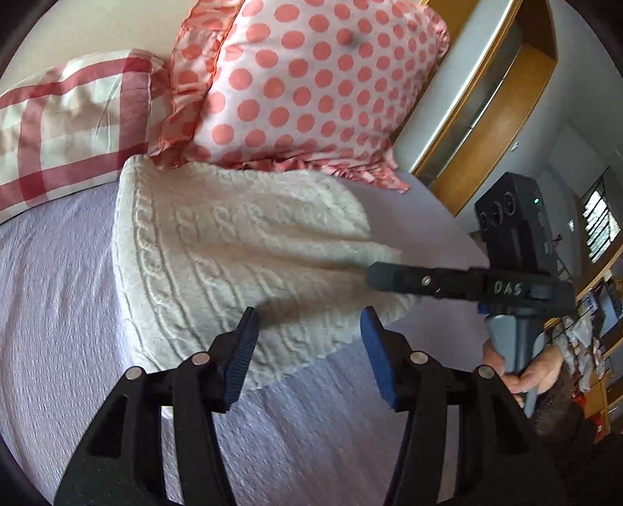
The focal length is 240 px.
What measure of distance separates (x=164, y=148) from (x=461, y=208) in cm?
184.6

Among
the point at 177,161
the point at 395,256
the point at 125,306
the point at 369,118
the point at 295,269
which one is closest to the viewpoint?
the point at 125,306

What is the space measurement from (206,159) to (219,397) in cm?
29.9

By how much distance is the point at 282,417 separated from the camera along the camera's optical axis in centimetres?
14.4

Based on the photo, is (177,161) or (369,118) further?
(369,118)

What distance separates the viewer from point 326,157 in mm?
393

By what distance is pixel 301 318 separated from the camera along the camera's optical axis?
154mm

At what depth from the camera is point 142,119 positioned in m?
0.176

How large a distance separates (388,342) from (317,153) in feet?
1.172

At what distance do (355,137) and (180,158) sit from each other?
0.289 meters

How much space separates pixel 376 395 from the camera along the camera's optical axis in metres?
0.181

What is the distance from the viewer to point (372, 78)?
0.988 feet

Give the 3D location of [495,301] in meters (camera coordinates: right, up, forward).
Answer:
(0.107, -0.026, 0.105)

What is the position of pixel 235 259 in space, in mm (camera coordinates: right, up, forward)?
(-49, -2, 151)

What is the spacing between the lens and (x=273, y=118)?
27.4 centimetres

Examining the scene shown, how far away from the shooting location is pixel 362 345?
0.699 ft

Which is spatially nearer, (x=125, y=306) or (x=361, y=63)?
(x=125, y=306)

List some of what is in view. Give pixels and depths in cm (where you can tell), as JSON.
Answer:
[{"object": "cream cable-knit sweater", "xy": [234, 253]}, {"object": "red checked pillow", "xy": [66, 125]}, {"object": "lilac bedspread", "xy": [58, 311]}, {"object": "pink polka-dot pillow", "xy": [312, 86], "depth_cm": 26.8}]
